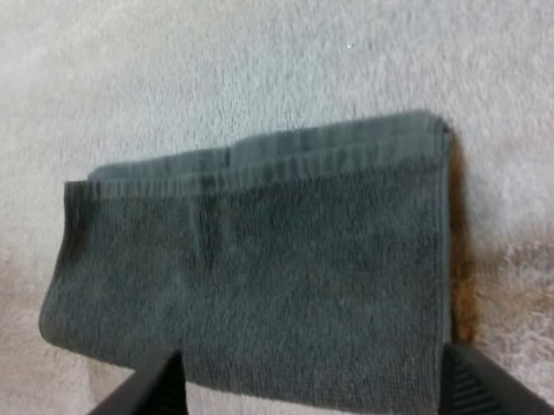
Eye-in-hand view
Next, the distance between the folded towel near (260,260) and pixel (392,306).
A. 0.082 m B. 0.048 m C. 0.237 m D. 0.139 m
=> A.
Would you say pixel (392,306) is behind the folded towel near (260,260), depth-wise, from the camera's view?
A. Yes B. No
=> B.
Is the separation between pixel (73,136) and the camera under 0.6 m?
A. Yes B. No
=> A.
